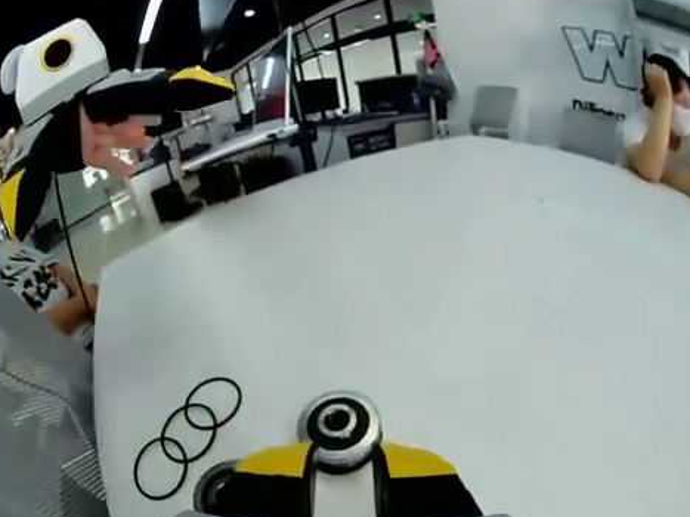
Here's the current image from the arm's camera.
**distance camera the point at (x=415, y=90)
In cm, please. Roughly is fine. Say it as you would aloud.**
Two hundred forty centimetres

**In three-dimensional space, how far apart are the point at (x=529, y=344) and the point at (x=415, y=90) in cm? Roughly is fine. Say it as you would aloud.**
Two hundred seventy-three centimetres

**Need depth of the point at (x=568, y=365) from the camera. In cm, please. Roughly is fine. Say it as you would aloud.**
Sixteen centimetres

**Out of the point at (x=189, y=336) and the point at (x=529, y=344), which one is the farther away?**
The point at (x=189, y=336)

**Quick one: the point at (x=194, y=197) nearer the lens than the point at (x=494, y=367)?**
No

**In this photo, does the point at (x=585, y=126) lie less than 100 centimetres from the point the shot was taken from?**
No

